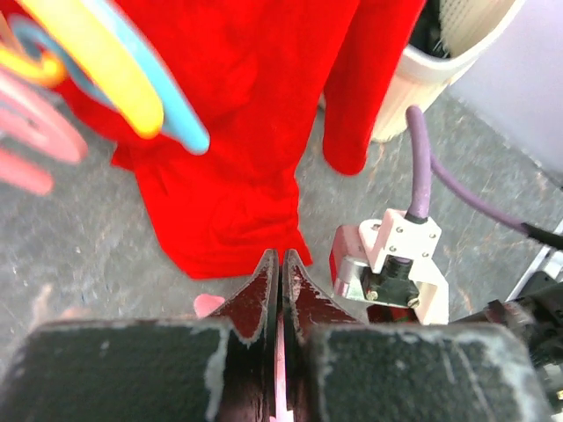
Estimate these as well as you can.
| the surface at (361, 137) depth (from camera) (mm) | 367 |
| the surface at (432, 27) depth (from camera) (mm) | 553 |
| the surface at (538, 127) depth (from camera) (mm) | 609 |
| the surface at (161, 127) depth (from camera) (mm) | 142 |
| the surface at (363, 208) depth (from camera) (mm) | 536 |
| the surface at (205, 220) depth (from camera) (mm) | 489 |
